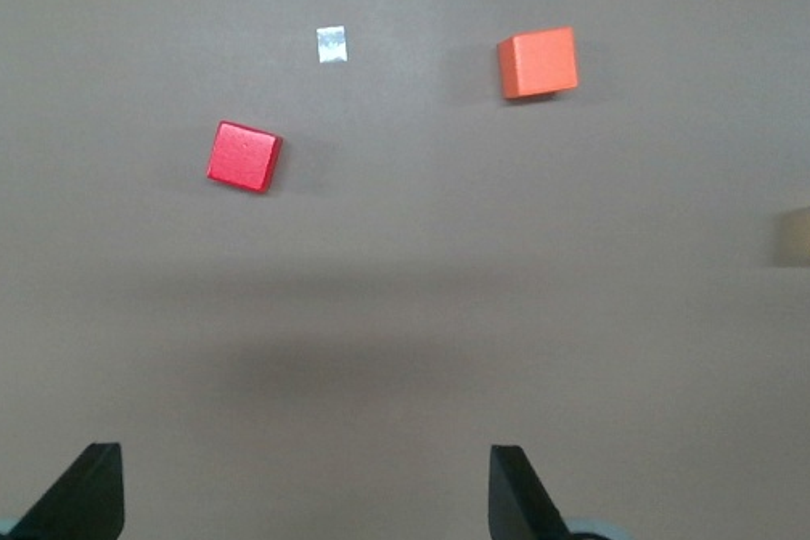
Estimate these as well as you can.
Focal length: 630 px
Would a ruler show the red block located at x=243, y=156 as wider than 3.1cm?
yes
